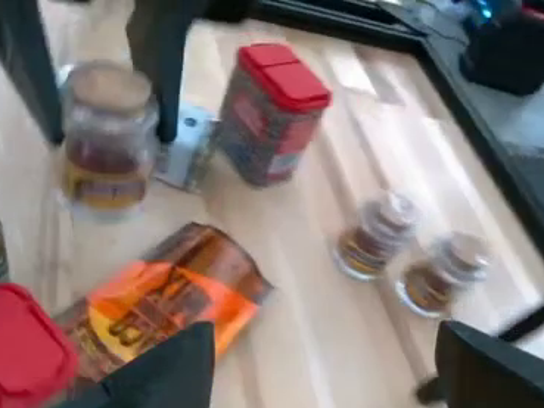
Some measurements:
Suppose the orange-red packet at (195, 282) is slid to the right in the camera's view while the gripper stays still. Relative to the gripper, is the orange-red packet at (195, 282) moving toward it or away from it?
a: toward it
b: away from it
a
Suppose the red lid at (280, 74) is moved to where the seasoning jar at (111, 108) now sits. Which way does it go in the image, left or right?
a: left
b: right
a
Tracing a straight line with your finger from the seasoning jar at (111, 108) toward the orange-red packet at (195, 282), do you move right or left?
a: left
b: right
b
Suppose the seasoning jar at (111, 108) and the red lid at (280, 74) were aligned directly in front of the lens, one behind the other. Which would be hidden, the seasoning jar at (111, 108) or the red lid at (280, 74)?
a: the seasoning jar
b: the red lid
b
